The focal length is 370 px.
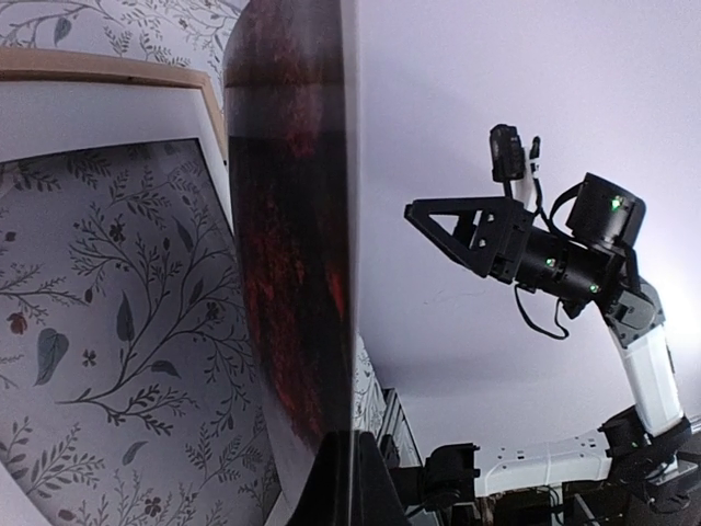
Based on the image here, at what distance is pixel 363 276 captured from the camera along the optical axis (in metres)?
0.642

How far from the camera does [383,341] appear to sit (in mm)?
665

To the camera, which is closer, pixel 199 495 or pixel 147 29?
pixel 199 495

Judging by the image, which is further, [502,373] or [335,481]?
[502,373]

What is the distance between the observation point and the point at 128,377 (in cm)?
20.0

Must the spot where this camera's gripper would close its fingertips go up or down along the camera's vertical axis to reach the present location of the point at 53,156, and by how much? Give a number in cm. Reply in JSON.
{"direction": "up", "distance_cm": 11.6}

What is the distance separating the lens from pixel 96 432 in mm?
164

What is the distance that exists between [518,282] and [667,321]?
1.587ft

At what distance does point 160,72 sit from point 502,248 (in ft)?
1.025

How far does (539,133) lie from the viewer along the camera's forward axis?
0.503 m

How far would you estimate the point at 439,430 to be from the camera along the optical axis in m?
0.687

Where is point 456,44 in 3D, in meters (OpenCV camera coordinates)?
(0.170, -0.333, 0.501)

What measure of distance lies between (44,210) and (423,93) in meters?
0.524

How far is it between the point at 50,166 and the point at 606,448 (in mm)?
640

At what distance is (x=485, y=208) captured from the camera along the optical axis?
0.278 meters

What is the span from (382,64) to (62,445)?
60.8cm

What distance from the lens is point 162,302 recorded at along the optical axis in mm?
246

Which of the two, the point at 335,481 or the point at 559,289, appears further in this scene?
the point at 559,289

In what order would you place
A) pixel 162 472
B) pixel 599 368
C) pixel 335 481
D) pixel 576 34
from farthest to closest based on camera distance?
1. pixel 599 368
2. pixel 576 34
3. pixel 162 472
4. pixel 335 481

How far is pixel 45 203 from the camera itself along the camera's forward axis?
17.0 cm

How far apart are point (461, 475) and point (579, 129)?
536mm

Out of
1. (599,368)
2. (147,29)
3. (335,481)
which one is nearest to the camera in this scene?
(335,481)

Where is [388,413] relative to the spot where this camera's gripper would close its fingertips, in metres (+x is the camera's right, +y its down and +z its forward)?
(0.073, 0.224, 0.527)

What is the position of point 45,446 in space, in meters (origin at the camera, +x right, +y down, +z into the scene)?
(-0.156, 0.098, 0.132)

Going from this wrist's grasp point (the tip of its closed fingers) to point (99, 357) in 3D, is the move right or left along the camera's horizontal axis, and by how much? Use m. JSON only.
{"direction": "left", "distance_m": 0.148}

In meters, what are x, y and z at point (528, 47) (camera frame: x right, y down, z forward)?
(0.282, -0.327, 0.471)

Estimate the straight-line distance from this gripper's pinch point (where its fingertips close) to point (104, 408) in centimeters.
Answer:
16.9
